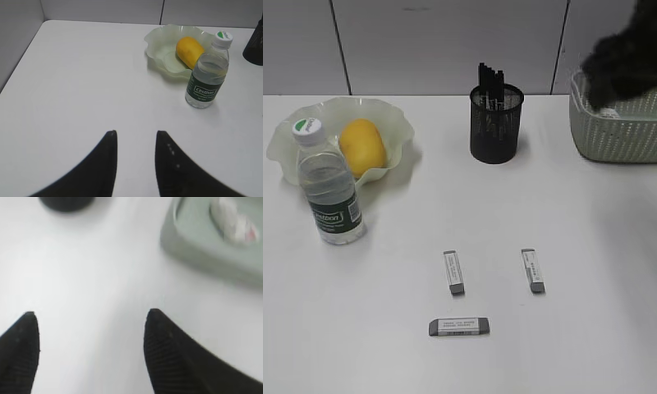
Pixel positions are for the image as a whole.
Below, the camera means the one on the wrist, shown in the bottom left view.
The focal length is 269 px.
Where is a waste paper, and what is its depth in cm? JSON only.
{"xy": [232, 221], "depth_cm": 32.4}
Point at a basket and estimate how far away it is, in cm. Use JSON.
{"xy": [194, 247], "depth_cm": 25.9}
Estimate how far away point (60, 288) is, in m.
0.318
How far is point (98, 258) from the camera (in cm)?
32.7
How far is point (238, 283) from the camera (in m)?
0.335
